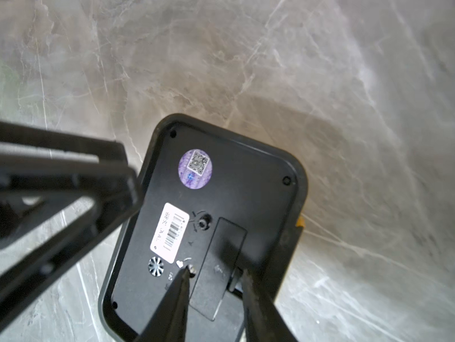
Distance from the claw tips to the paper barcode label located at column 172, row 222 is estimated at 4.4 centimetres.
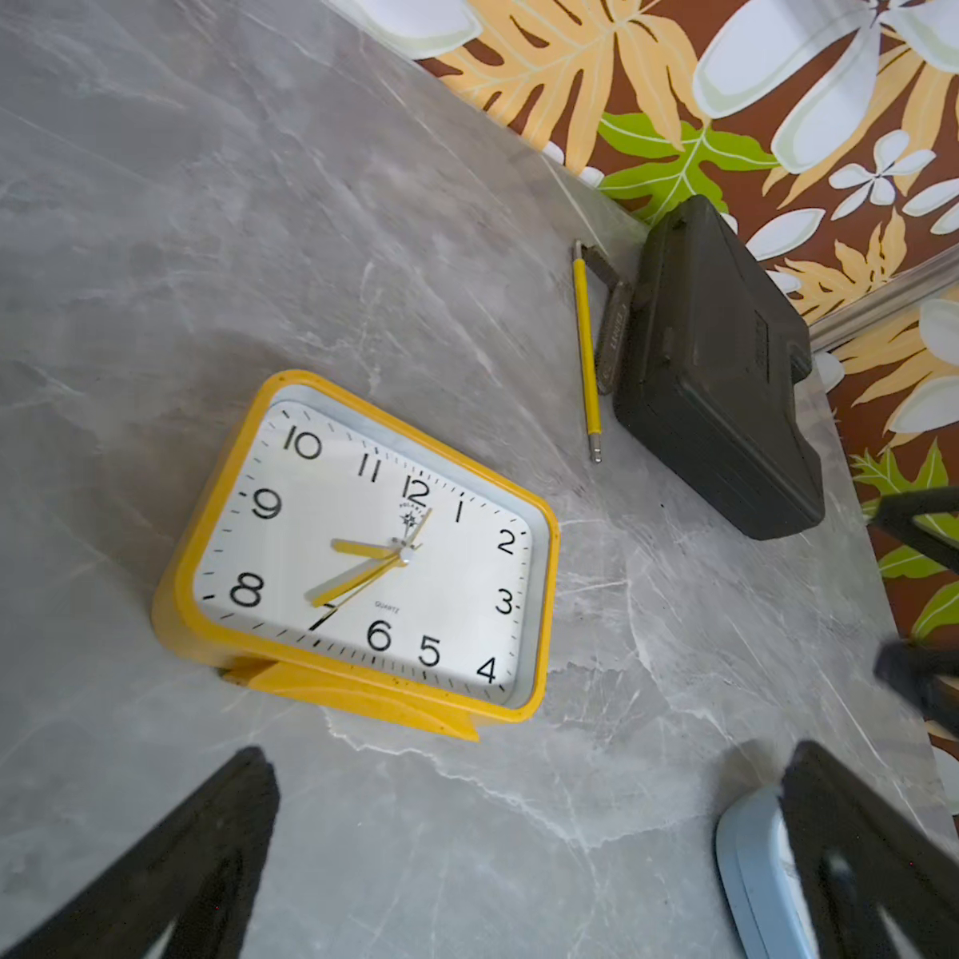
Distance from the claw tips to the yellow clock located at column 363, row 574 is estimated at 12.9 centimetres.
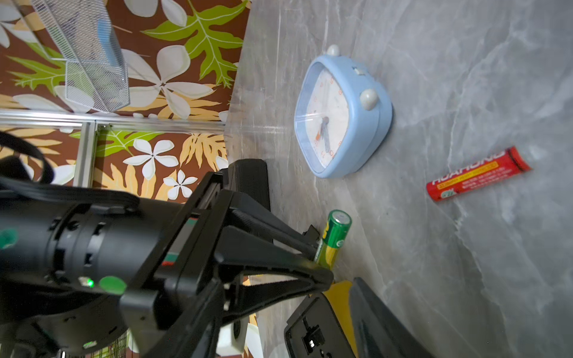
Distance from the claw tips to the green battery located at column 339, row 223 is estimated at 4.5 centimetres.
